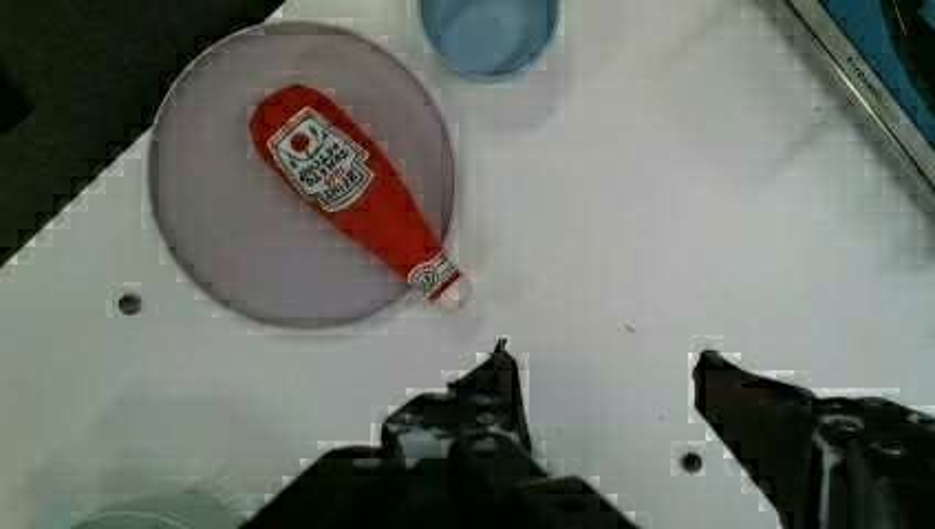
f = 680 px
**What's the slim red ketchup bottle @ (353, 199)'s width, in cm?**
roughly 6.2 cm

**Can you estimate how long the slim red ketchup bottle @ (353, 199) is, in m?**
Estimated 0.214 m.

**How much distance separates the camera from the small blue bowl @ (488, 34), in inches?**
It's roughly 21.5 in from the lens.

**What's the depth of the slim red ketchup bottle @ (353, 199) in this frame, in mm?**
509 mm, roughly.

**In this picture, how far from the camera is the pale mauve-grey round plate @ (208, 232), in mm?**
It's roughly 524 mm from the lens.

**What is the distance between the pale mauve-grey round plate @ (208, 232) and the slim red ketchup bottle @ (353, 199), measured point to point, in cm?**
Approximately 11.8 cm.

